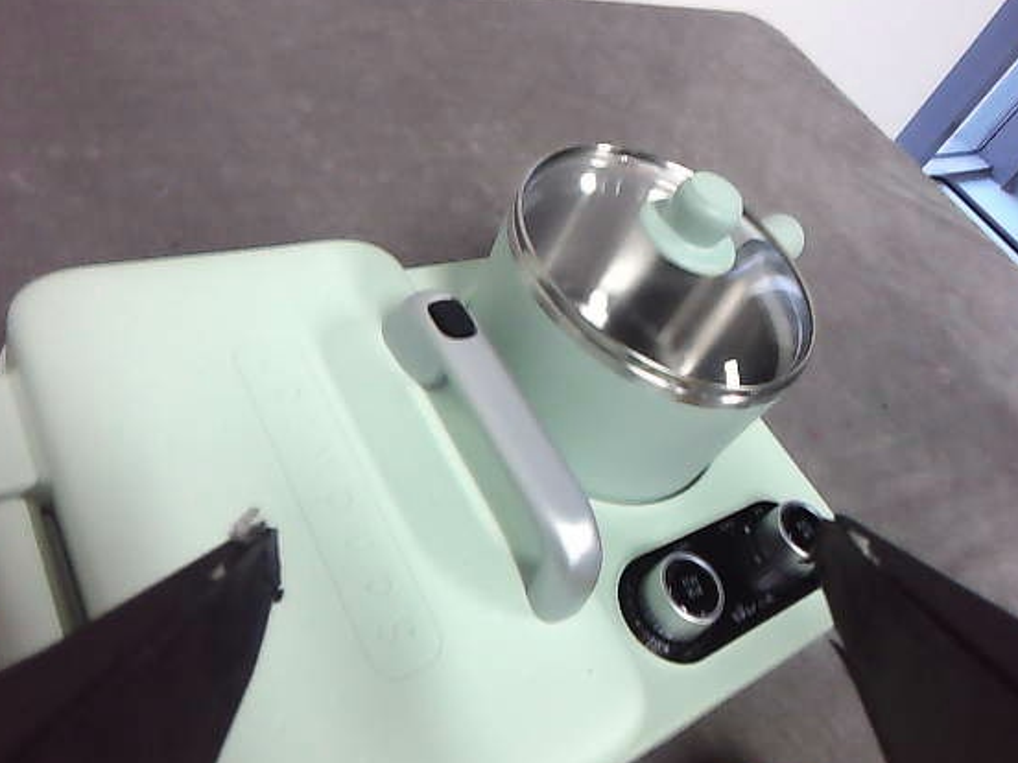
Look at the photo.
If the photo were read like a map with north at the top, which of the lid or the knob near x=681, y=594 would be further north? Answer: the lid
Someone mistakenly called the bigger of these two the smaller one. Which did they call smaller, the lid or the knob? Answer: the lid
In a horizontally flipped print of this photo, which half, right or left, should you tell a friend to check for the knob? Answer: left
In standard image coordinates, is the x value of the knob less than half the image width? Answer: no
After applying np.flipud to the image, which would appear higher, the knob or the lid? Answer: the knob
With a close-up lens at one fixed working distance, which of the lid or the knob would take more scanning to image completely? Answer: the lid
